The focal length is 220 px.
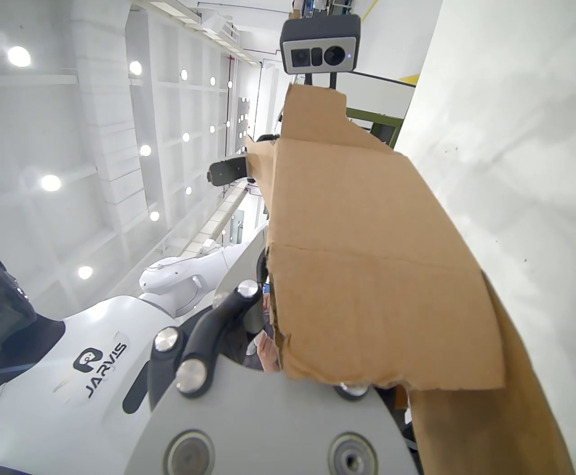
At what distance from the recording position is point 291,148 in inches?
4.43

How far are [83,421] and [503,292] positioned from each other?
0.498 meters

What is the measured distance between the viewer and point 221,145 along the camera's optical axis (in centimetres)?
722.4

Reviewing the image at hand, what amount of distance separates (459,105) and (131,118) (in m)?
5.579

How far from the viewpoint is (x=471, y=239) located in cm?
25.9

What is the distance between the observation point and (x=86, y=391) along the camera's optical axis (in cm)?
24.2

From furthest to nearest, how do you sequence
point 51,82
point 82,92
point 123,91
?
point 123,91 > point 82,92 > point 51,82

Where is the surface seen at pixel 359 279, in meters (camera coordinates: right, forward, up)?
(0.029, 0.076, -0.019)

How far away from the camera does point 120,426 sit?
0.798 feet

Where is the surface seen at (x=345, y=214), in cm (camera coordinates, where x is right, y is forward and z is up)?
(2.9, 9.3, 0.6)

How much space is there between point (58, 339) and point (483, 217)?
0.612 m

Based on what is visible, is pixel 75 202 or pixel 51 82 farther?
pixel 75 202

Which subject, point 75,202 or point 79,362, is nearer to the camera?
point 79,362

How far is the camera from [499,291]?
0.211 m

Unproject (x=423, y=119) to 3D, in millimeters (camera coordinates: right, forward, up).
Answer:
(286, 399, 212)

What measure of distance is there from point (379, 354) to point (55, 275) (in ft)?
16.777

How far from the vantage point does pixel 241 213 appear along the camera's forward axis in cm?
671.4

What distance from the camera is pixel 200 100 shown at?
594.5cm

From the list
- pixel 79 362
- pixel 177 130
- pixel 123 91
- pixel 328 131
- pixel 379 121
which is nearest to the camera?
pixel 328 131

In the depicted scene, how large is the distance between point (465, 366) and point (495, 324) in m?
0.022

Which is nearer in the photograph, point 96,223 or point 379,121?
point 379,121

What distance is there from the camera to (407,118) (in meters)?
0.457

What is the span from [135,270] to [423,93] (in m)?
5.667
